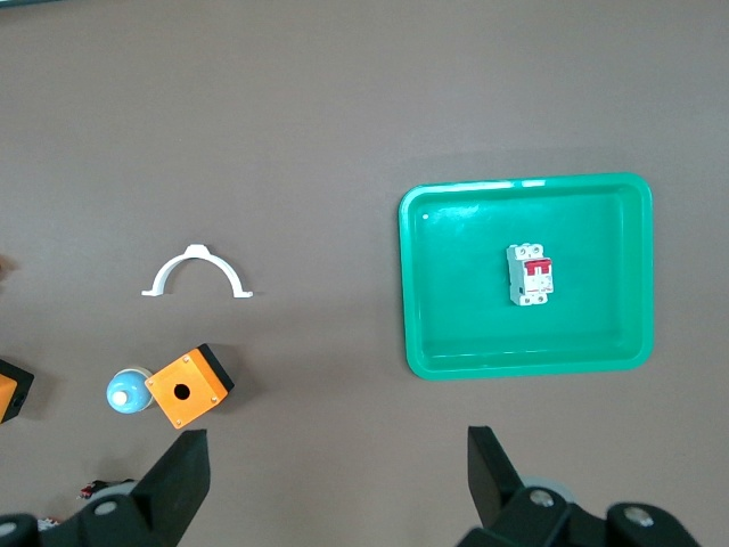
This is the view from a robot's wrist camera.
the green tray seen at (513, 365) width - 338 mm
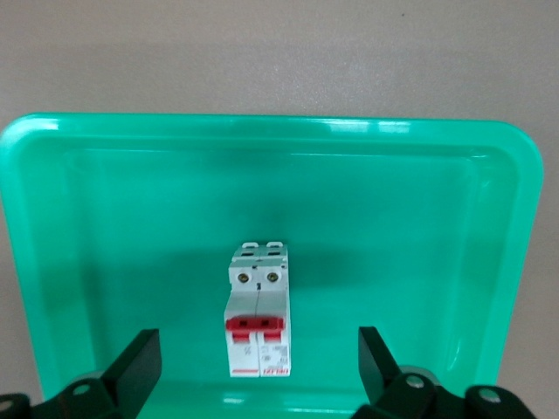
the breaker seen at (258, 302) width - 36 mm
